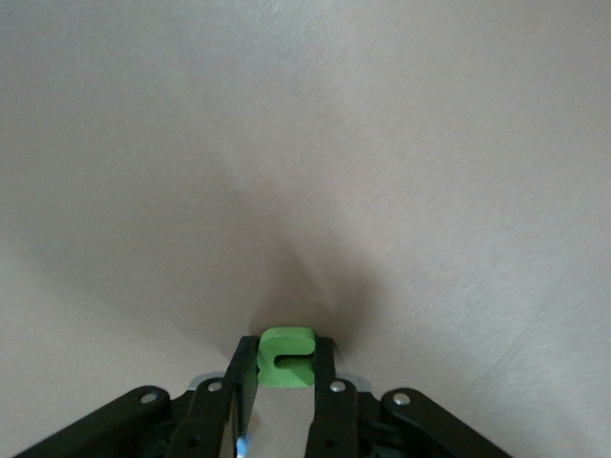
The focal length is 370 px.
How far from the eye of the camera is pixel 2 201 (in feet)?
0.508

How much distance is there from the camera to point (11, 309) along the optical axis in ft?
0.537

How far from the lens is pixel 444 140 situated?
0.139 m

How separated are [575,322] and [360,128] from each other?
11.7 cm

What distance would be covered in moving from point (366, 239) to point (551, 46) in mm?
96

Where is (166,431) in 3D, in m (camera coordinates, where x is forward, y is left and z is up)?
(0.106, 0.041, -0.057)

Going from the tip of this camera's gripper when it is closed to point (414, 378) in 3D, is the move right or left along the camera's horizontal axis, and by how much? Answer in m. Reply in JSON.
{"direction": "right", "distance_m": 0.056}

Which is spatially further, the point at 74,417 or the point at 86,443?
the point at 74,417

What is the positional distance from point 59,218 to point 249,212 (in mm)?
82

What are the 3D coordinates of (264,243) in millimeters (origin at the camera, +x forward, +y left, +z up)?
(151, 18, -4)

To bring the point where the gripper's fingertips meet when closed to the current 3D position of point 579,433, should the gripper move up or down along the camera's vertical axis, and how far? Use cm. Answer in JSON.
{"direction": "down", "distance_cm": 2.3}

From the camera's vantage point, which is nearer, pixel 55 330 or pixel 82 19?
pixel 82 19

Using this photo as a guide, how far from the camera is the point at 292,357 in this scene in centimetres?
15.4

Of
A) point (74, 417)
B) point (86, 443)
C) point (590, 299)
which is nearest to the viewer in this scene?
point (86, 443)

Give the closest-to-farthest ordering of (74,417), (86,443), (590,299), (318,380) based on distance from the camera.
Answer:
(86,443) → (318,380) → (590,299) → (74,417)

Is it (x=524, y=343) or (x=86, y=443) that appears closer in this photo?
(x=86, y=443)

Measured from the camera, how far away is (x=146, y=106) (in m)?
0.144

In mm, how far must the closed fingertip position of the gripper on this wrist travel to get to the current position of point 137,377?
67

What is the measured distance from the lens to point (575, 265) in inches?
5.69

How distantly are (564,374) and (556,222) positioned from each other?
0.065m

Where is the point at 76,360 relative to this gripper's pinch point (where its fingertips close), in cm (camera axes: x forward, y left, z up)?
(0.2, 9.5, 0.5)

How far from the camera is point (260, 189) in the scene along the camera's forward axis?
0.483 ft

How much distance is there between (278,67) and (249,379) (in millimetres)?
117

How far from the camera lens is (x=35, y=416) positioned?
6.81 inches

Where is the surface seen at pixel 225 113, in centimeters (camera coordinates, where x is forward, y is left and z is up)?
(14.3, 3.2, 4.6)

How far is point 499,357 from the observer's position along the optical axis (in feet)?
0.503

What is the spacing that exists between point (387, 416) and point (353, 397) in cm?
1.1
